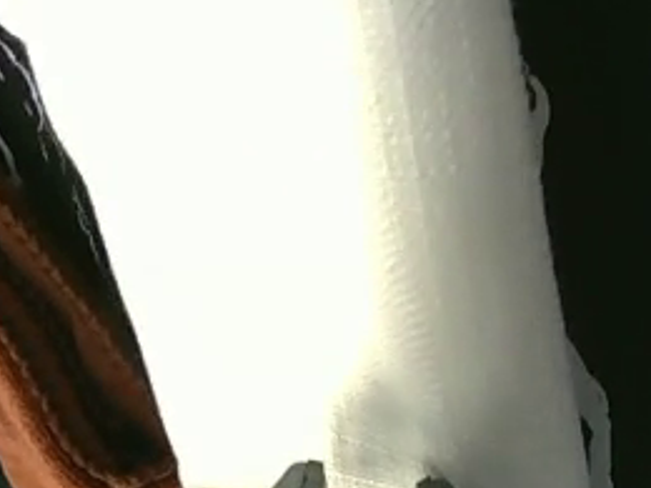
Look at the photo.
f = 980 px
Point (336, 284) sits 0.111 m from the camera.
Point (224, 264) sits 0.130 m from the camera.
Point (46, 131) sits 0.214 m from the camera.
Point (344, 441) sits 0.131 m from the camera.
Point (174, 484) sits 0.232 m from the camera.
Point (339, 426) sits 0.130 m from the camera.
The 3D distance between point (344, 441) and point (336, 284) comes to 0.030 m.
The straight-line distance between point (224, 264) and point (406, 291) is 0.036 m.
